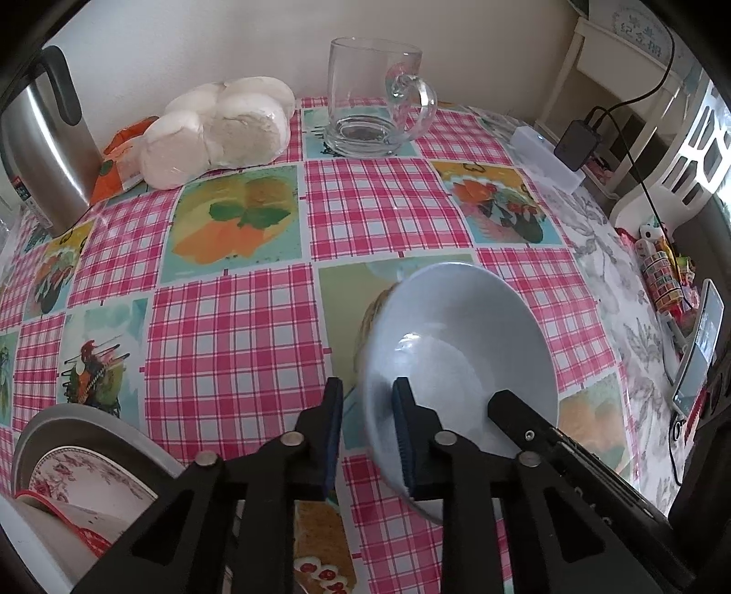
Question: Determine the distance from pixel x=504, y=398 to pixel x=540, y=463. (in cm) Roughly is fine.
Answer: Around 7 cm.

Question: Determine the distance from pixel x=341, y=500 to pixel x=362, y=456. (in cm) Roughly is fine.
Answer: Around 3 cm.

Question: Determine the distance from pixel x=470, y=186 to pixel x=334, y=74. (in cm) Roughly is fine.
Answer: Around 16 cm.

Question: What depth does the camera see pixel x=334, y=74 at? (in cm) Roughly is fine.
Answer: Around 17 cm.

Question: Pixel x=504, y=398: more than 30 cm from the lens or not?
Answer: No.

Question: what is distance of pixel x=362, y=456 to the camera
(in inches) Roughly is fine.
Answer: Around 5 in.

